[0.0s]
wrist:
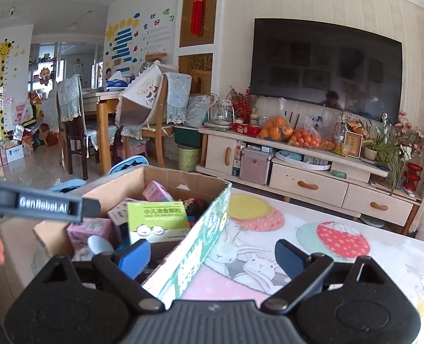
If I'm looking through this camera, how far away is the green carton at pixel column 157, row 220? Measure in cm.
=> 27 centimeters
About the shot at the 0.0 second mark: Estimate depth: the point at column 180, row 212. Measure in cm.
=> 30 centimeters
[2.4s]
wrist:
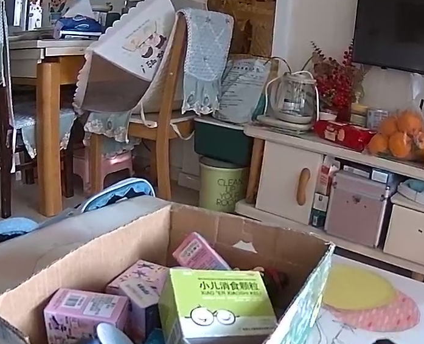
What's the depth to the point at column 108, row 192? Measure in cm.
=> 81 centimeters
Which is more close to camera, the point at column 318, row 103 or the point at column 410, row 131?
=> the point at column 410, row 131
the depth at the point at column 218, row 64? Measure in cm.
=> 185 centimeters
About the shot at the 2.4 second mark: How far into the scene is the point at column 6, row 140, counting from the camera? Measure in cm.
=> 165 centimeters
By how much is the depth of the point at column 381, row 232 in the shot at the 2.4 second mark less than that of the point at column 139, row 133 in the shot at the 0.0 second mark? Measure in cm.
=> 23 centimeters
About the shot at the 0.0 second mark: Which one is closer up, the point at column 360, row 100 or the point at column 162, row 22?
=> the point at column 360, row 100
